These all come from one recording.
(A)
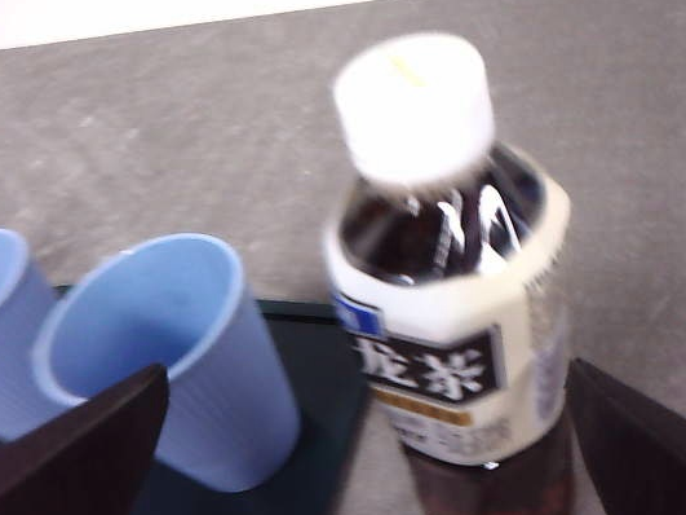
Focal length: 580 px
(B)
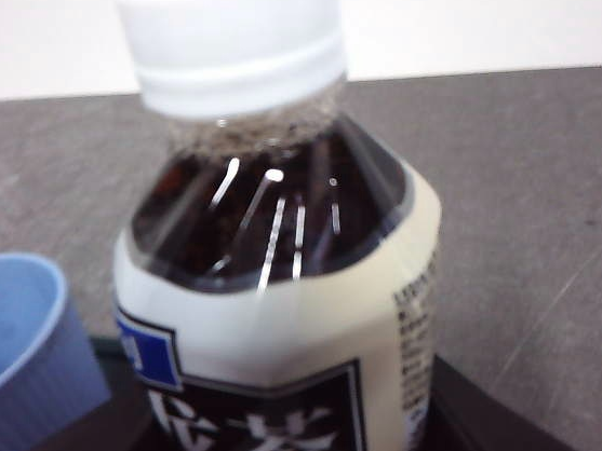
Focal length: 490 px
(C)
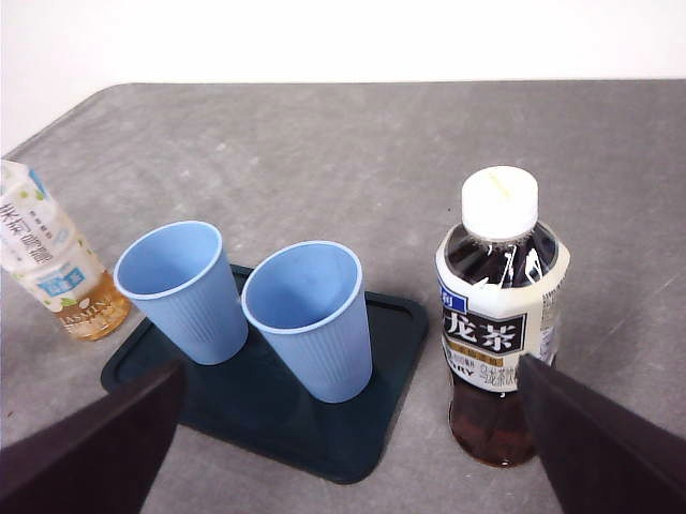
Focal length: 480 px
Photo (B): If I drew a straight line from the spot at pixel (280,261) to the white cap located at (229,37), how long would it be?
1.3 inches

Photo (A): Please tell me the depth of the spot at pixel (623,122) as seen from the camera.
15.3 inches

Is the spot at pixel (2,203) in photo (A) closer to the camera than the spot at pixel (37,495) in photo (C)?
no

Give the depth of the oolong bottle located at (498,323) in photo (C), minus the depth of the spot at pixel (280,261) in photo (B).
5.8 inches

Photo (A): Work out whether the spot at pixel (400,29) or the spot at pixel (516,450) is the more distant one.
the spot at pixel (400,29)

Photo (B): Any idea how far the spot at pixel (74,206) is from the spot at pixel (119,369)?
8.1 inches

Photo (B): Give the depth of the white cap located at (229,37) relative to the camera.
2.7 inches

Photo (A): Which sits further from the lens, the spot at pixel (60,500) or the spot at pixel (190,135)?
the spot at pixel (190,135)

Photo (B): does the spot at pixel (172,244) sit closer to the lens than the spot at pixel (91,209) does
yes

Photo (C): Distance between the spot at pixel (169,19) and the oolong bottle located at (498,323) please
31.9 inches

